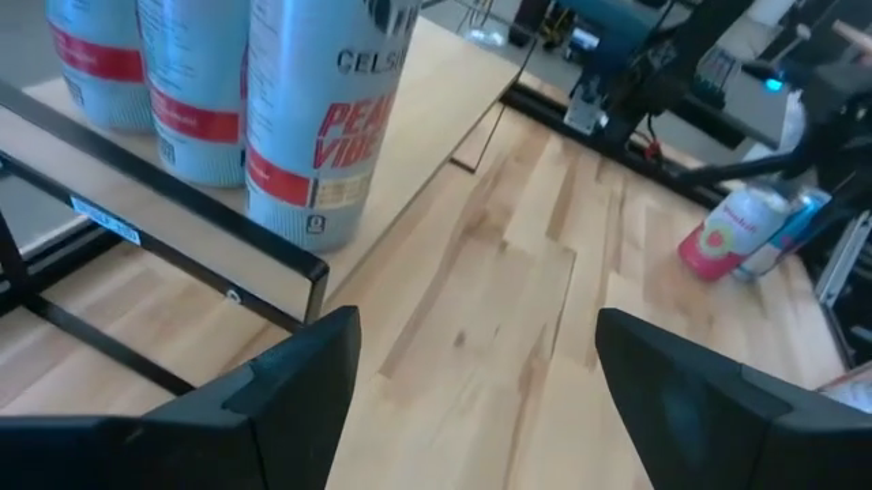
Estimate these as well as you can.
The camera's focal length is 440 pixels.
Question: how much left or right till im lined up with the white canned beverage seen at column 329, row 52
Measure in centimeters. Roughly is fine. Return JSON. Positive means right.
Answer: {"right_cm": -5}

Question: Forward distance along the gripper's pointing direction, fingertips to the white canned beverage seen at column 329, row 52 in centimeters? Roughly is fine. Return JSON.
Answer: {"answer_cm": 6}

Question: Is the white canned beverage seen at column 329, row 52 higher or lower than the gripper's aim point in the wrist camera, and by what distance in centimeters? Roughly is fine. Return JSON. Count down as positive.
Answer: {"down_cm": -7}

